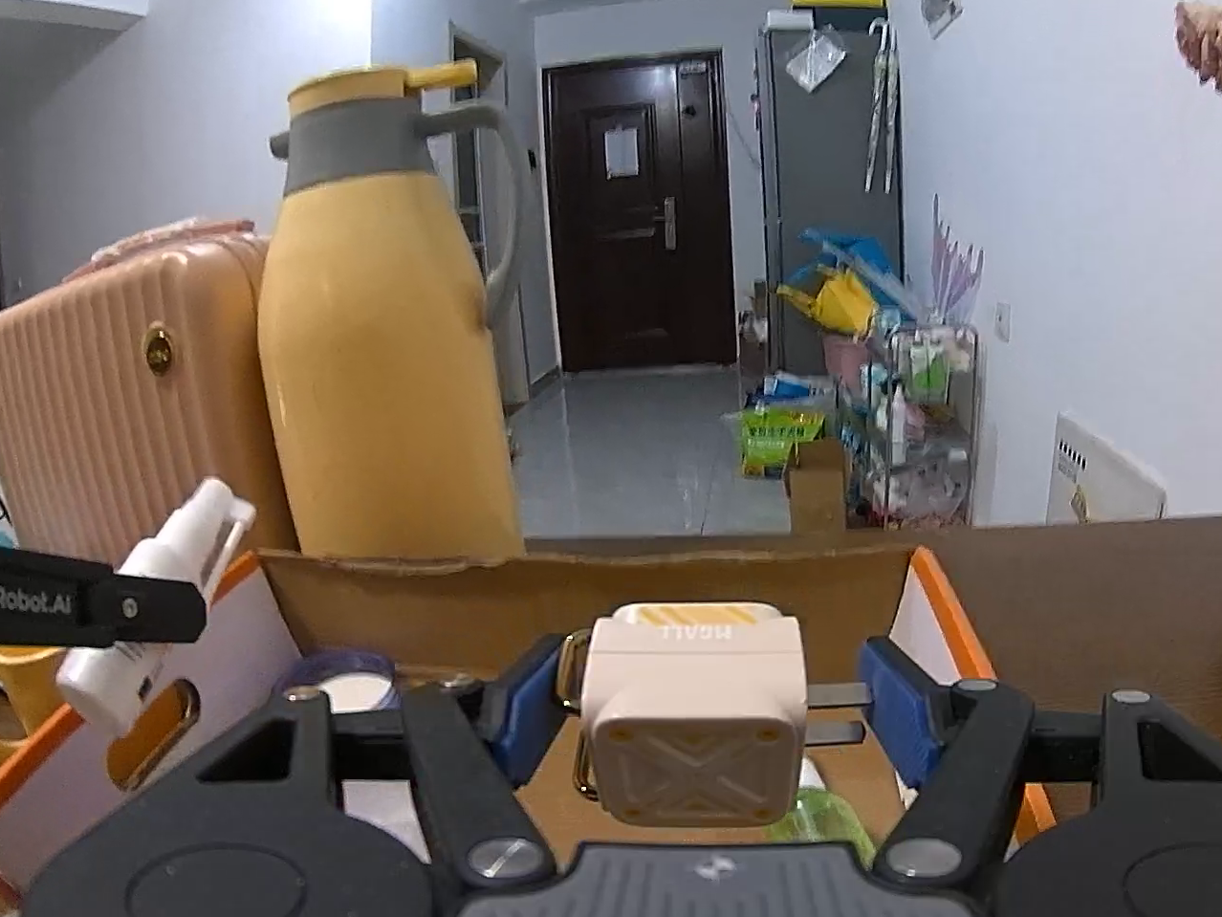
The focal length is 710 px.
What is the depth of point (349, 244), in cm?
31.3
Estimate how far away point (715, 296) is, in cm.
443.8
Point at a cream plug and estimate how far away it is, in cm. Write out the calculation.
Position in the image: (693, 715)
Edges: (578, 715), (806, 715)
Span in the image = 806 - 578 = 228 px
Physical span ≈ 3.8 cm
Distance from the camera = focal length × physical span / span in the image = 710 × 3.8 / 228 = 11.8 cm
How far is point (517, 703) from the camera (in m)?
0.102
